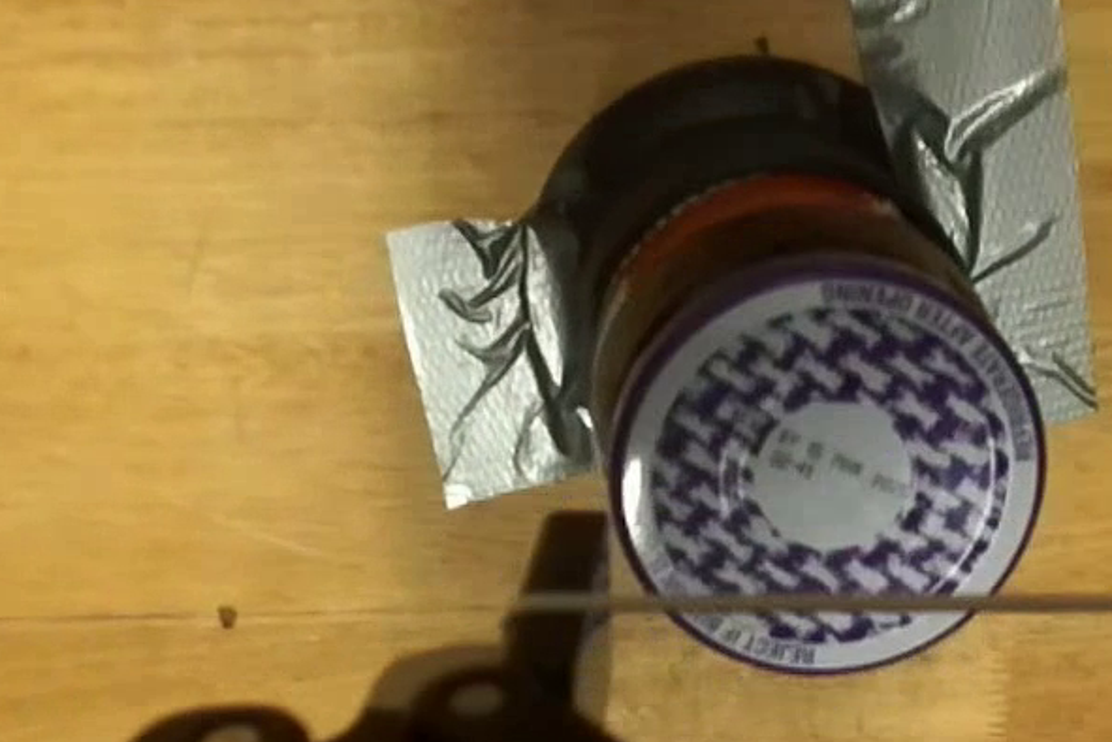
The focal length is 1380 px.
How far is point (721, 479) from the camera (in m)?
0.203
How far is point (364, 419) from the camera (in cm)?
33.7
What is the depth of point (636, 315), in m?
0.221
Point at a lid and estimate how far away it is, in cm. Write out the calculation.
Location: (826, 419)
Edge pixels: (612, 427), (1041, 424)
Size in pixels = √((1041 - 612)² + (427 - 424)²) = 429 px
Actual size ≈ 6.3 cm
Distance from the camera = focal length × actual size / size in pixels = 1380 × 6.3 / 429 = 20.3 cm
